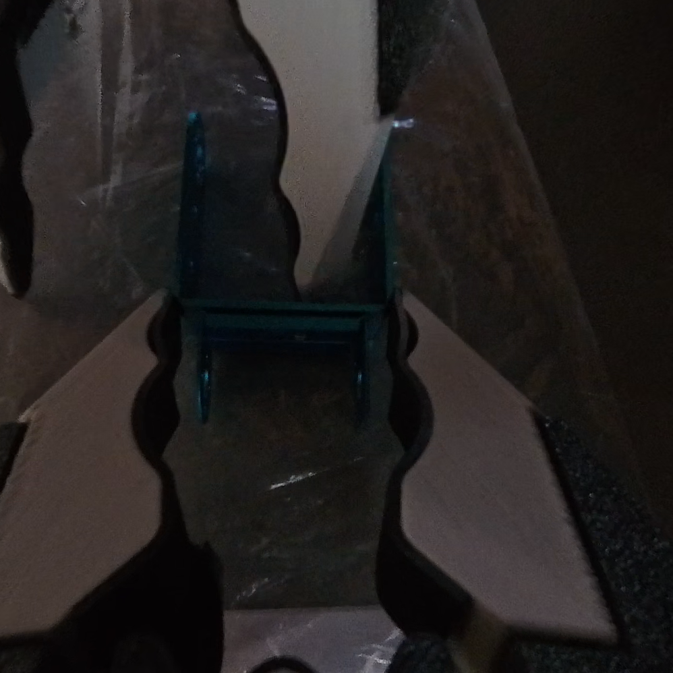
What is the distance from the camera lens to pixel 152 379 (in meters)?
0.10

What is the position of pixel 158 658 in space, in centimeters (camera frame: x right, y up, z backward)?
(-1.9, -3.4, -5.6)

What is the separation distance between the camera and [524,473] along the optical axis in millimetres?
84

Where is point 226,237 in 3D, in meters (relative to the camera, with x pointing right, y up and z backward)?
(-0.035, 0.031, -0.167)

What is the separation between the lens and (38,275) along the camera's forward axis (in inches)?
6.19

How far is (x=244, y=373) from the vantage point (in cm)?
15.4

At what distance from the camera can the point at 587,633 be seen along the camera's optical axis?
0.06 meters

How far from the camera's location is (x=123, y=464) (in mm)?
79

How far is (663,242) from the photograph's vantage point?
180 millimetres

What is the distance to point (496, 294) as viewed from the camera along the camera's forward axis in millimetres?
169

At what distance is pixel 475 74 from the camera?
193 mm
